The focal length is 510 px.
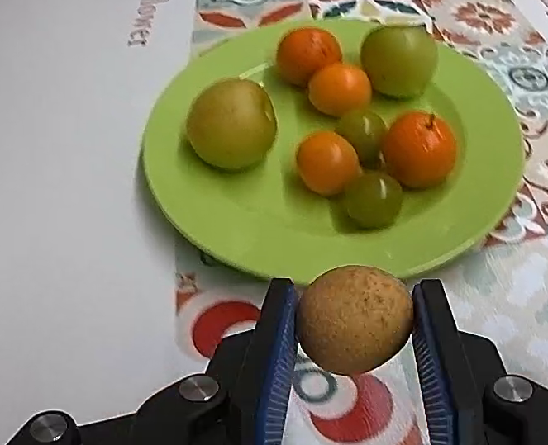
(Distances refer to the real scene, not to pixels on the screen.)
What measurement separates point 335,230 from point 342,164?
0.03 m

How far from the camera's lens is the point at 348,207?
24.5 centimetres

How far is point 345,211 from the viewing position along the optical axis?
0.26 m

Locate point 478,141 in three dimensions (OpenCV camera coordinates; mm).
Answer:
(117, -46, 272)

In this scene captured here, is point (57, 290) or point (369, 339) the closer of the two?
point (369, 339)

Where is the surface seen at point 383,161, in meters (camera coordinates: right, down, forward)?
(0.057, -0.032, 0.261)

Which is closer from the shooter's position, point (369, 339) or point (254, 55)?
point (369, 339)

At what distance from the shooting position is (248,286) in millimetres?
246

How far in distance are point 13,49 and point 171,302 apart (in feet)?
1.05

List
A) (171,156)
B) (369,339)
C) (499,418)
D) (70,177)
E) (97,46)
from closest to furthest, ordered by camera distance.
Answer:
1. (499,418)
2. (369,339)
3. (171,156)
4. (70,177)
5. (97,46)

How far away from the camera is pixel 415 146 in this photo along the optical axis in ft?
0.80

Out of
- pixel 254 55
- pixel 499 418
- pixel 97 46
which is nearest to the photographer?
pixel 499 418

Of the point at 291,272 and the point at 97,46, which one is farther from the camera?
the point at 97,46

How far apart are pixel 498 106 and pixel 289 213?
0.473 feet

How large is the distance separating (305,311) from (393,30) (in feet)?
0.74

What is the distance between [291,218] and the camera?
0.854 feet

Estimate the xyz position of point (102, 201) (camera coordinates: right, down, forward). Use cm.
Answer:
(-10.1, -1.1, 28.7)

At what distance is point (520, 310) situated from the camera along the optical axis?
221 millimetres

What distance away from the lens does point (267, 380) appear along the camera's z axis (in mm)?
88

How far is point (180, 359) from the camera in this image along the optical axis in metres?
0.23

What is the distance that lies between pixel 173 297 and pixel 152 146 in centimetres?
8.8

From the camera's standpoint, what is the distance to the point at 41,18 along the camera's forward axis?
0.44 m
